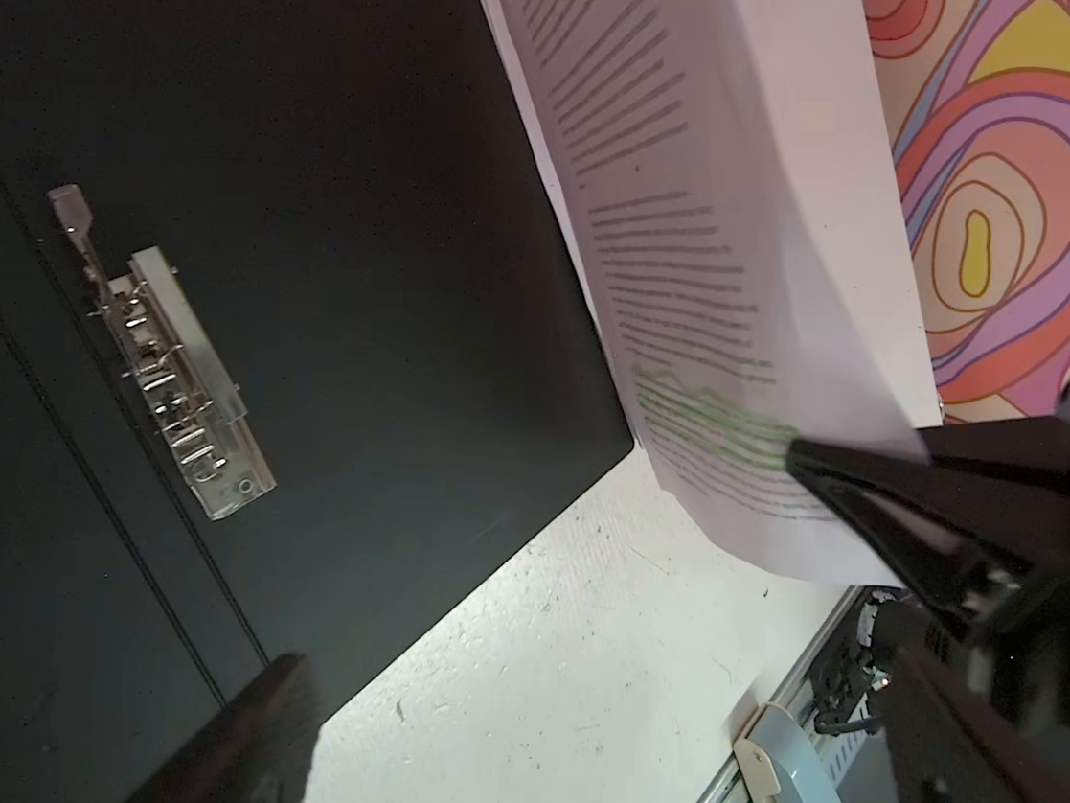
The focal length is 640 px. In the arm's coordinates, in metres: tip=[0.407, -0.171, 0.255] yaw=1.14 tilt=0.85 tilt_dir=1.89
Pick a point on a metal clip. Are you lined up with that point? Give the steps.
Metal clip: at (174, 369)
Going straight down, the gripper lands at: (227, 494)
Error right in the picture: about -0.022 m
Error up in the picture: about 0.049 m
Picture right, in the arm's axes = (cos(yaw), sin(yaw)) = (cos(1.14), sin(1.14)) = (0.418, 0.909)
Picture up, in the arm's axes = (-sin(yaw), cos(yaw)) = (-0.909, 0.418)
Move = error right * picture right + error up * picture up = -0.022 * (0.418, 0.909) + 0.049 * (-0.909, 0.418) = (-0.054, 0.000) m
Target = tip + move = (0.407, -0.171) + (-0.054, 0.000) = (0.353, -0.171) m
Distance to move = sqrt((-0.054)^2 + 0.000^2) = 0.054 m
Lined up (within 0.02 m)? 0.054 >= 0.02, so no
